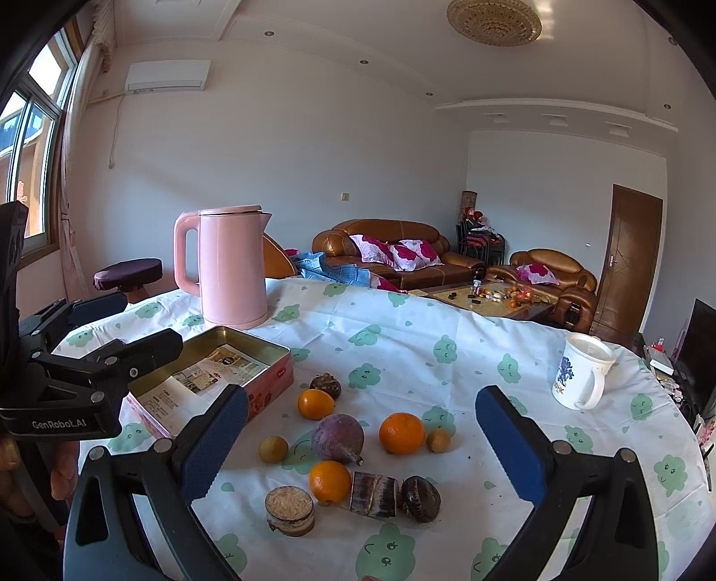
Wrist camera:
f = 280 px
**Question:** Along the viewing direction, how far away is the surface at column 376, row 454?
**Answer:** 25.2 cm.

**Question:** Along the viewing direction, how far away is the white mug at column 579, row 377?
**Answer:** 29.5 cm.

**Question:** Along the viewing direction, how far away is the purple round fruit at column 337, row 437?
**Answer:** 22.0 cm.

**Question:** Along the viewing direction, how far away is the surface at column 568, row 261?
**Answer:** 290.5 cm.

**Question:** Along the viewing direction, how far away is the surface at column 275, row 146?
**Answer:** 227.0 cm.

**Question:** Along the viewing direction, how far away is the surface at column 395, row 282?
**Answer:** 246.7 cm.

